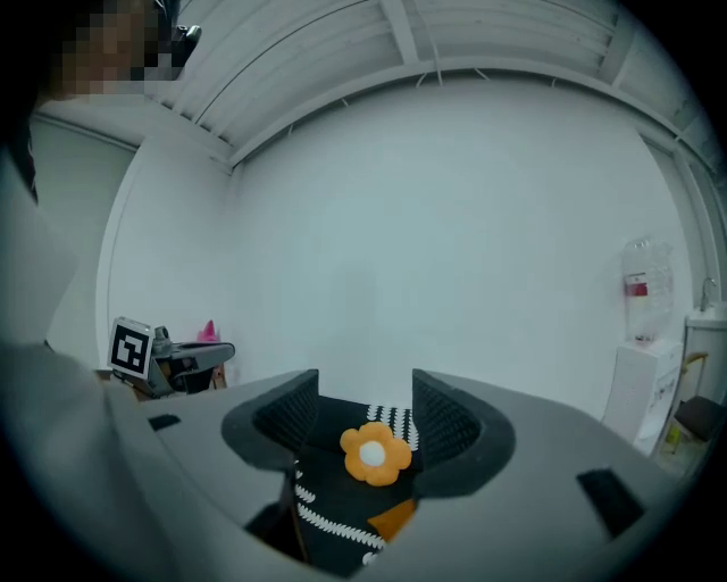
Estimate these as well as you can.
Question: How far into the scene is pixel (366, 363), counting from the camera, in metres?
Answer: 0.781 metres.

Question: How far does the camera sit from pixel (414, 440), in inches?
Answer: 22.7 inches.

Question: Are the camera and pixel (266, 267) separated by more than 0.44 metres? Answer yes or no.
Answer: Yes.

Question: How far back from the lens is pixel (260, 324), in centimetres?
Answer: 107.9 centimetres.

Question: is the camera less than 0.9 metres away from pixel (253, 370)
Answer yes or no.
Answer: No.

